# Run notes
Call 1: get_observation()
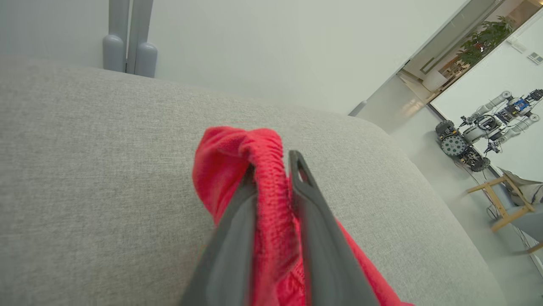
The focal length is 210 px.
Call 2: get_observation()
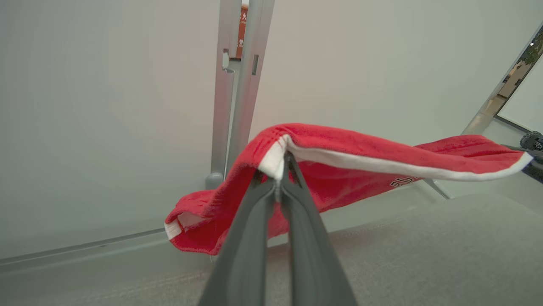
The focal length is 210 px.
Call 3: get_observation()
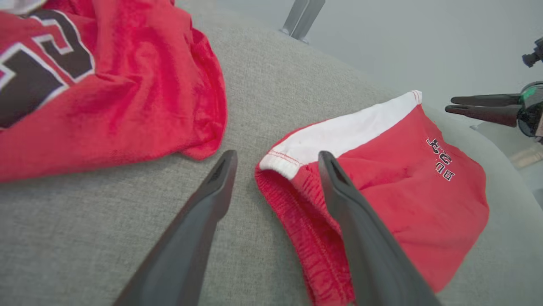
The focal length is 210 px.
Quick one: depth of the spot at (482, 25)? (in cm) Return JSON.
{"estimate_cm": 57.9}
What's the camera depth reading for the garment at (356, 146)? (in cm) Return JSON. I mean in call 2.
{"estimate_cm": 10.8}
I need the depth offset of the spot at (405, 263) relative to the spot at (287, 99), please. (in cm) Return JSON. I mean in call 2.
{"estimate_cm": -17.6}
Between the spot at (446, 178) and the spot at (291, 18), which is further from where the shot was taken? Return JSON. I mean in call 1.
{"estimate": "spot at (446, 178)"}
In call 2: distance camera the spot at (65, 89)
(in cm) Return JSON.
{"estimate_cm": 28.3}
